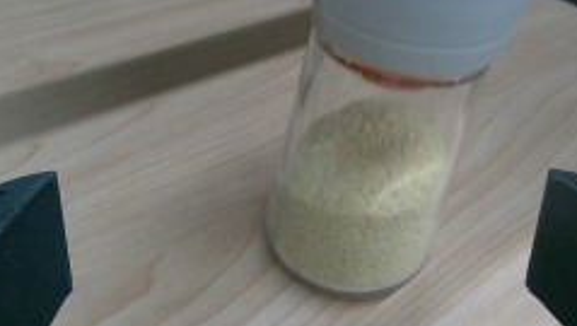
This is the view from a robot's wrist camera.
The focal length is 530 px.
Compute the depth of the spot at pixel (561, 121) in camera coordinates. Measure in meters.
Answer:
Approximately 0.336 m.
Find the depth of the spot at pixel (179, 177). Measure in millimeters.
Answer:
Approximately 270 mm.
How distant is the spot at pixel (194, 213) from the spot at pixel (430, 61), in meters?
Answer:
Approximately 0.142 m.
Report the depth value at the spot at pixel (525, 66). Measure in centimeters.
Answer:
Approximately 38.4 cm.
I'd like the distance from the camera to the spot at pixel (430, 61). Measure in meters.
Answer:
Approximately 0.156 m.
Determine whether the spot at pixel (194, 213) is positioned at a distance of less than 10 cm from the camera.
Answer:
No.
